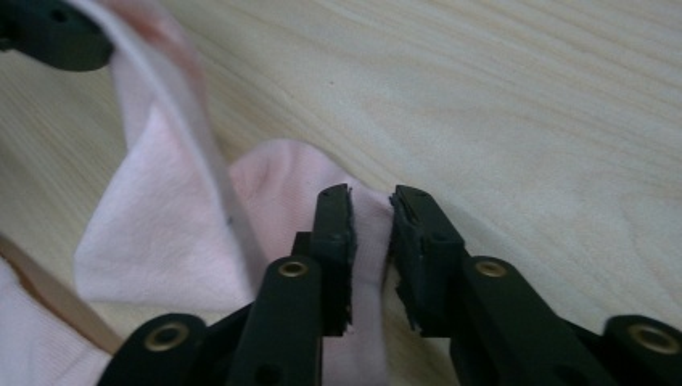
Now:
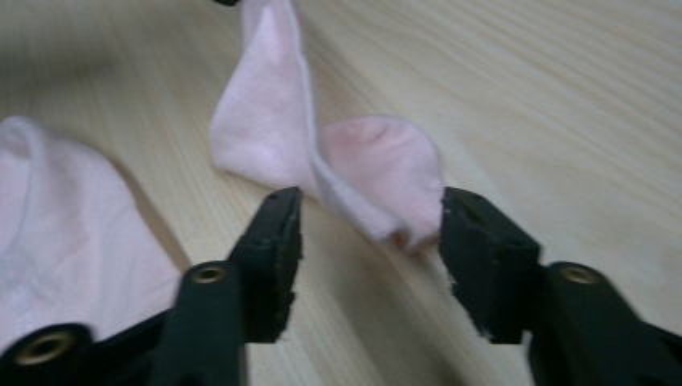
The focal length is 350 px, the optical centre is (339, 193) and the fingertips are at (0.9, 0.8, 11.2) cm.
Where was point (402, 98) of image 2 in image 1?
[289, 72]
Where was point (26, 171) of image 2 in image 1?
out of view
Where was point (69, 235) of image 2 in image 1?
out of view
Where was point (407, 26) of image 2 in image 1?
out of view
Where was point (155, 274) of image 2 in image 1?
[59, 355]
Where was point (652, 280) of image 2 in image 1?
[569, 210]
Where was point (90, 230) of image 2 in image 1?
out of view
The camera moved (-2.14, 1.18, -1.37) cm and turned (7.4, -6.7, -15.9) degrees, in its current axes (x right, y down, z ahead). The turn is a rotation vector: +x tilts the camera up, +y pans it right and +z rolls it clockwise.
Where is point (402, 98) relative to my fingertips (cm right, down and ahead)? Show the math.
In image 1: (289, 72)
Lens distortion: small
With the camera's turn undone = (289, 72) rotated by (-7.4, 6.7, 15.9) degrees = (358, 118)
Shift in x = 358 − 402 = -44 px
Pixels from centre = 358 − 339 = 19 px
Depth = (focal length × move right − pixels from centre × move ahead) ÷ shift = (350 × (-2.14) − 19 × (-1.37)) ÷ (-44) = (-749 − (-26.03)) ÷ (-44) = -722.97 ÷ (-44) = 16.4 cm
Right of the camera = (x − centre x) × depth ÷ focal length = (402 − 339) × 16.4 ÷ 350 = 3.0 cm
Down from the camera = (y − centre y) × depth ÷ focal length = (98 − 193) × 16.4 ÷ 350 = -4.5 cm
From the fingertips = (right, down, depth) − fingertips = (3.0, -4.5, 16.4) − (0.9, 0.8, 11.2) = (2.1, -5.3, 5.2) cm
Is that point where the fingertips would close? no
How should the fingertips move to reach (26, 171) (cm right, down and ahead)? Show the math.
In image 1: out of view, so can't triangulate
Depth ≈ 17.9 cm
Right of the camera ≈ -16.2 cm
Down from the camera ≈ -1.2 cm
From the fingertips = (right, down, depth) − fingertips = (-16.2, -1.2, 17.9) − (0.9, 0.8, 11.2) = (-17.1, -2.0, 6.7) cm
Is that point where the fingertips would close? no
